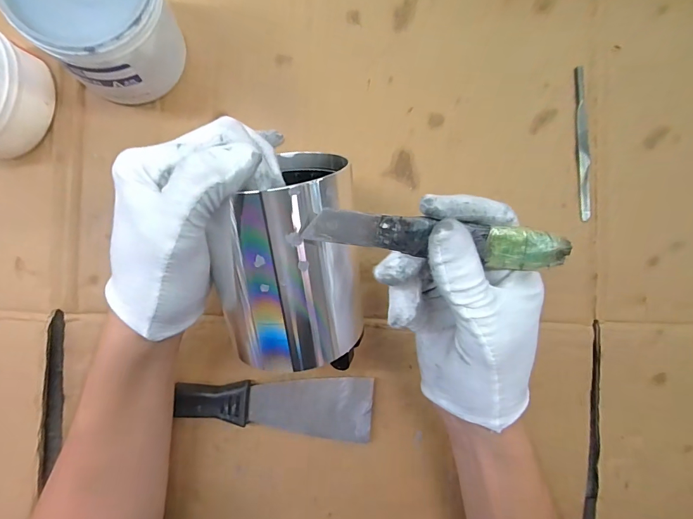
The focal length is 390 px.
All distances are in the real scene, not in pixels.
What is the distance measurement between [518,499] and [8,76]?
1.382ft

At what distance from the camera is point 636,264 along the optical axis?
0.313 m

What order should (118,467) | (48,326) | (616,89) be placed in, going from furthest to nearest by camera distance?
(616,89)
(48,326)
(118,467)

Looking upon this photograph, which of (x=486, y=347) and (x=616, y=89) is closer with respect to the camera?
(x=486, y=347)

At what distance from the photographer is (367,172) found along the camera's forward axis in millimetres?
306

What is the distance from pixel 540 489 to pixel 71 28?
1.288 ft

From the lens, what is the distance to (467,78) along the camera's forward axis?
31.0 centimetres

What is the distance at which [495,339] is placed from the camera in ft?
0.625

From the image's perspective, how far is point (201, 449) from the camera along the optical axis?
294 millimetres

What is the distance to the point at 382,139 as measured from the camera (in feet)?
1.003

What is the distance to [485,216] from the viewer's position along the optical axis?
0.632 feet

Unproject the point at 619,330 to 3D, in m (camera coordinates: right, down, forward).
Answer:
(0.218, 0.056, 0.310)

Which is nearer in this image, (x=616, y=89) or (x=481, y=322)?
(x=481, y=322)

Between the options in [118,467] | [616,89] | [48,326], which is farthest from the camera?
[616,89]

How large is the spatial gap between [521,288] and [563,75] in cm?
21.0

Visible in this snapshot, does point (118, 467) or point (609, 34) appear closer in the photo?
point (118, 467)

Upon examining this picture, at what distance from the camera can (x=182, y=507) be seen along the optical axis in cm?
29.7

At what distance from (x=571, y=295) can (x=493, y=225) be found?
0.540 ft

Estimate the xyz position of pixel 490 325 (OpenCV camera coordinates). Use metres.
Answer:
(0.071, 0.032, 0.190)

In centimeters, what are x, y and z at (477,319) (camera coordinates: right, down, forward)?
(6.4, 2.9, 18.9)

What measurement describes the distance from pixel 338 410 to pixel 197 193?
201 millimetres

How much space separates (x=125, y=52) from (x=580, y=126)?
32.7cm

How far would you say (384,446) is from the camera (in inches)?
12.00
